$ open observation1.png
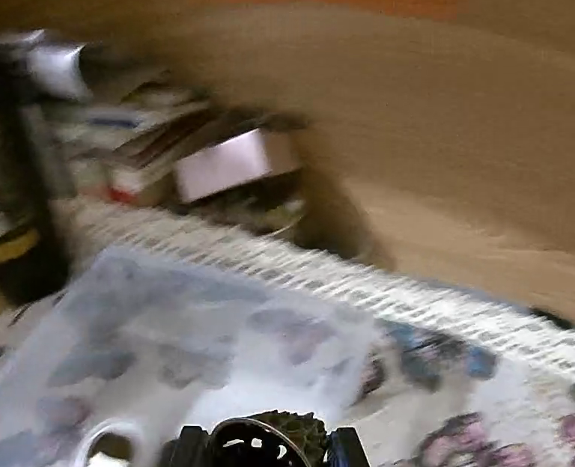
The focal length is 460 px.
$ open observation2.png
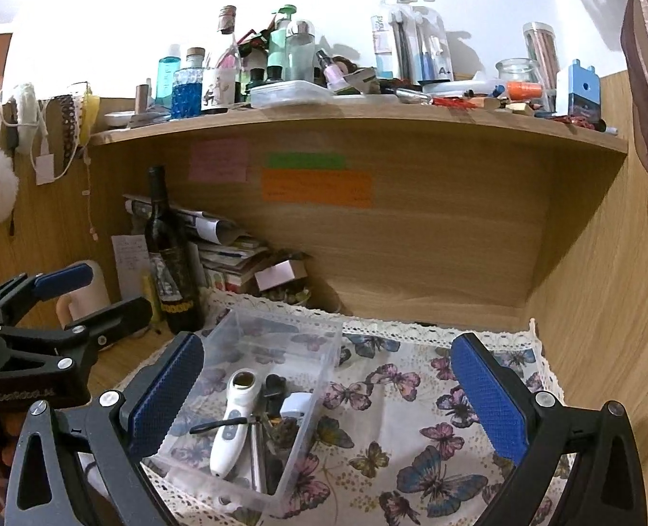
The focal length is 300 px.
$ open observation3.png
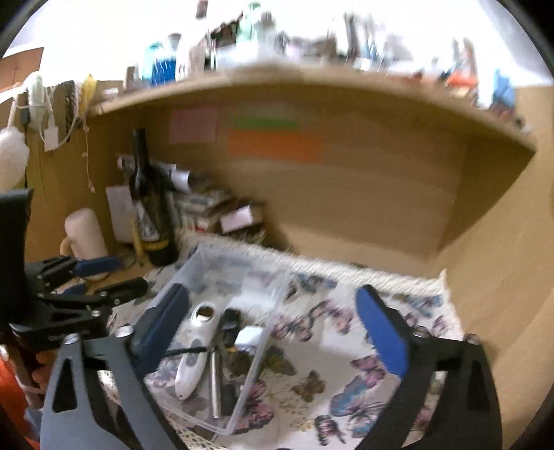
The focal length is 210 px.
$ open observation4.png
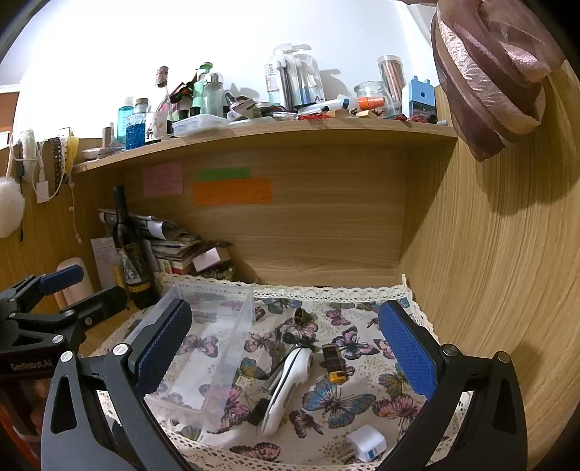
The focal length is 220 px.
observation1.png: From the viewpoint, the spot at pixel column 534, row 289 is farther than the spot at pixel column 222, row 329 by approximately 5.2 cm.
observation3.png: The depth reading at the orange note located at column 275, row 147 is 42.3 cm.
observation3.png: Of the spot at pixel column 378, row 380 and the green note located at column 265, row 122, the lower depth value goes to the spot at pixel column 378, row 380.
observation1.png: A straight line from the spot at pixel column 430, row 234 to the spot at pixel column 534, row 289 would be 10.4 cm long.
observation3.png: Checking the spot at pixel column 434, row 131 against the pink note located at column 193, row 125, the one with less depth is the spot at pixel column 434, row 131.
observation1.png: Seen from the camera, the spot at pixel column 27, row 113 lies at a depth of 29.4 cm.
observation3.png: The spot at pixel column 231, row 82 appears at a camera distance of 19.1 cm.
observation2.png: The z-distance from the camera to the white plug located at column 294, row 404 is 30.7 cm.
